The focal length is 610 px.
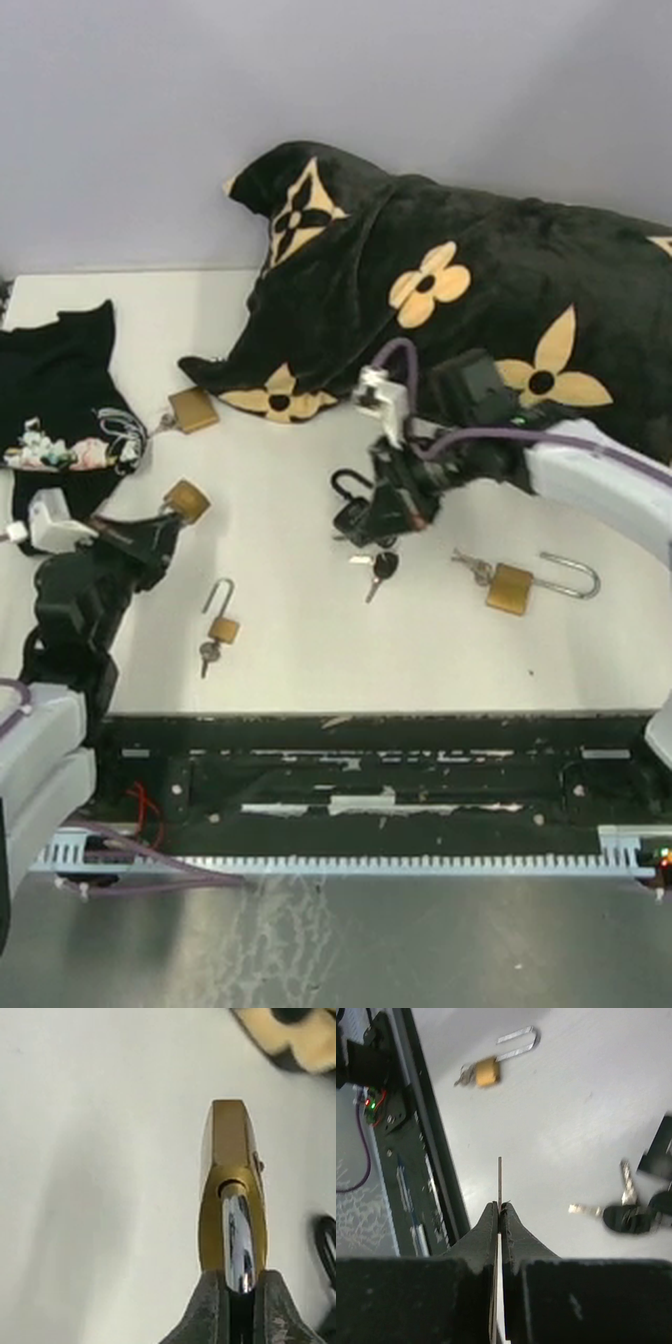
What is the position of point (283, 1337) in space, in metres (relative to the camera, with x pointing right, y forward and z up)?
(0.019, 0.097, -0.026)

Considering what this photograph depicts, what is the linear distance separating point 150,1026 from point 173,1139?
55 millimetres

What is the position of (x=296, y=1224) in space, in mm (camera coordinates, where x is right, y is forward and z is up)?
(76, 351, -29)

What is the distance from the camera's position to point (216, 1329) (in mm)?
105

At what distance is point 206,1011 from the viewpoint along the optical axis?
1.090 feet

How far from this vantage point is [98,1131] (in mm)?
255

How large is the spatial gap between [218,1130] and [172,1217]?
116 mm

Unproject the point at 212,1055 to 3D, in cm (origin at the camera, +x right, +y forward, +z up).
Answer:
(2.4, 32.7, 6.4)

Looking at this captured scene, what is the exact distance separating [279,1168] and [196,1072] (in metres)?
0.078

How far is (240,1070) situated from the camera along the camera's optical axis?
0.343 meters

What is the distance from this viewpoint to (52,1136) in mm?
237

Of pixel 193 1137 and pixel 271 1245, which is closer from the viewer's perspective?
pixel 193 1137

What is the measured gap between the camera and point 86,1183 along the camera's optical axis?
24.3cm

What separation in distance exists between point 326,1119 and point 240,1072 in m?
0.097

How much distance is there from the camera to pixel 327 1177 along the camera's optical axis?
0.394 m

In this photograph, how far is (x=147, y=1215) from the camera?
263 millimetres

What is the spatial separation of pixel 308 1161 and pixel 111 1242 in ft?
0.585

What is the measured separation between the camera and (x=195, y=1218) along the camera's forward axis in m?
0.286

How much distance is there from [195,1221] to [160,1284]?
1.53 inches
